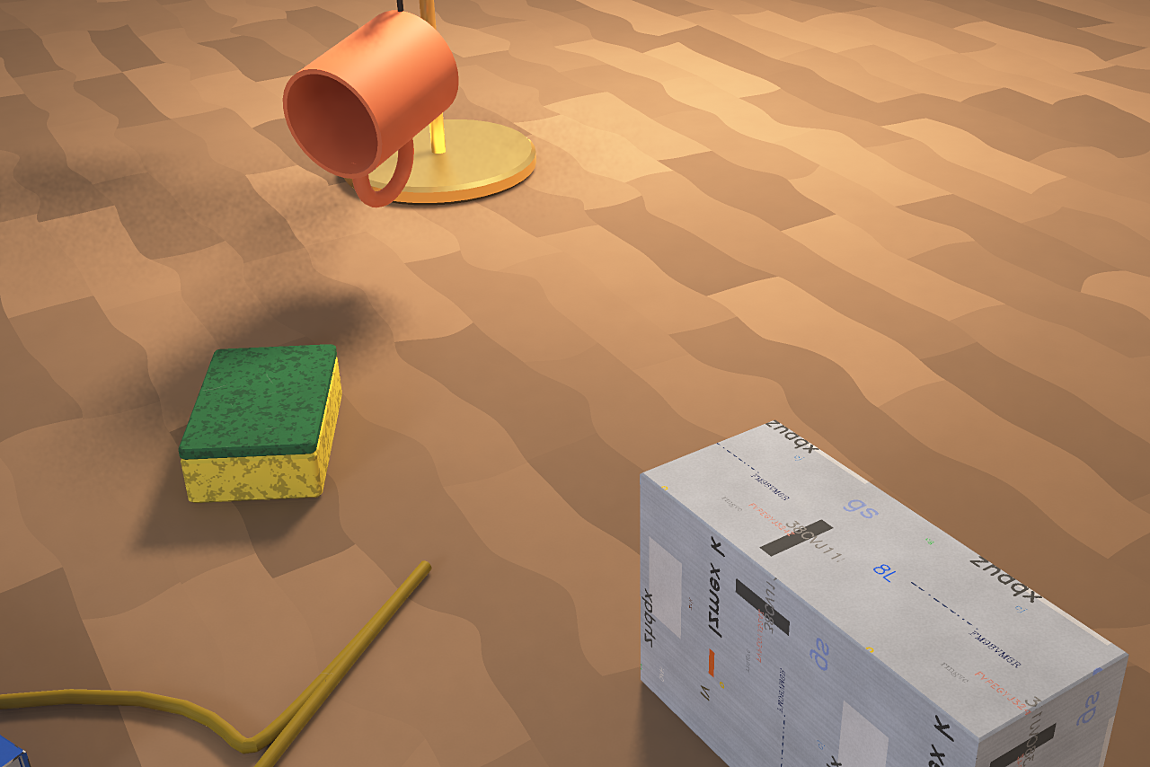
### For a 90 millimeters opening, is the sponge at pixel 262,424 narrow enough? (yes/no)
Yes.

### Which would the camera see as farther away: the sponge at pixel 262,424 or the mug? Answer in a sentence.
That's the mug.

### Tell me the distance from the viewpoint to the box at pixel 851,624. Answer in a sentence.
It's 435 millimeters away.

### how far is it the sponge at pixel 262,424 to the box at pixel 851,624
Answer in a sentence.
It's about 347 millimeters.

